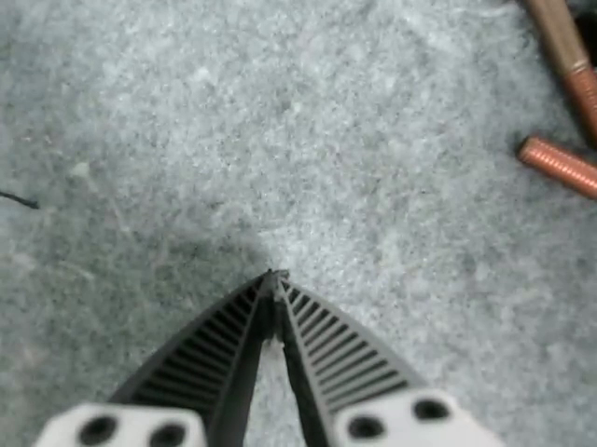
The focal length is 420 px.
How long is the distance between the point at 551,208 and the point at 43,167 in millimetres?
167

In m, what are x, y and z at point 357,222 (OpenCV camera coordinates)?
(0.019, 0.000, 0.137)

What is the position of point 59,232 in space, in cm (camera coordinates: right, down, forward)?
(-7.9, 0.3, 13.9)

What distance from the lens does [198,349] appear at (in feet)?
0.312

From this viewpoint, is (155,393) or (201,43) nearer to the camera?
(155,393)

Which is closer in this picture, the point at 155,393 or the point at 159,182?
the point at 155,393

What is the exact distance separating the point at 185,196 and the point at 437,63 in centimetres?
9.4

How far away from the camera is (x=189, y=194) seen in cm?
13.9

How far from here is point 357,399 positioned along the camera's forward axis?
3.11 inches

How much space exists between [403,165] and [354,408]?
86 millimetres

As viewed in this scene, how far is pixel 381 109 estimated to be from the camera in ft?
0.457

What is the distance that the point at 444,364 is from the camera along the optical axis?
134mm

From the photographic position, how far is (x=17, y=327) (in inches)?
5.42

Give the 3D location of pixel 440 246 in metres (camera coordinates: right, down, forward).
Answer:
(0.046, 0.007, 0.136)

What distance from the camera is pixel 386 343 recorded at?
0.135m

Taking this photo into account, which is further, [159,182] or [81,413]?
[159,182]

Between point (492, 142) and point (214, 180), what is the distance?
0.092m

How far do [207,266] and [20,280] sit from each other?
0.202ft

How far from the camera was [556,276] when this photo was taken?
135 millimetres

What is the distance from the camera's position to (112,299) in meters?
0.138

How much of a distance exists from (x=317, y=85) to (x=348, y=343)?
0.087 m
